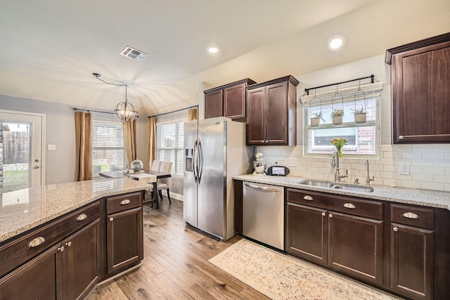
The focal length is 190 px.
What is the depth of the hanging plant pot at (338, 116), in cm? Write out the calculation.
Opposite edges: (337, 107), (337, 125)
True size ≈ 23.7 cm
Size in the image = 125 − 107 = 18 px
Distance from the camera = focal length × true size / size in the image = 190 × 23.7 / 18 = 250.2 cm
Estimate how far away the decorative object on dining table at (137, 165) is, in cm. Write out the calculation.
Opposite edges: (130, 166), (143, 166)
True size ≈ 29.3 cm
Size in the image = 143 − 130 = 13 px
Distance from the camera = focal length × true size / size in the image = 190 × 29.3 / 13 = 428.2 cm
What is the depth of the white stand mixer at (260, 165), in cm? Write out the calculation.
Opposite edges: (259, 152), (259, 175)
True size ≈ 36.7 cm
Size in the image = 175 − 152 = 23 px
Distance from the camera = focal length × true size / size in the image = 190 × 36.7 / 23 = 303.2 cm
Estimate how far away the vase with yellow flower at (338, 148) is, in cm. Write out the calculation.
Opposite edges: (331, 140), (341, 156)
True size ≈ 25.9 cm
Size in the image = √((341 − 331)² + (156 − 140)²) = 19 px
Distance from the camera = focal length × true size / size in the image = 190 × 25.9 / 19 = 259.0 cm
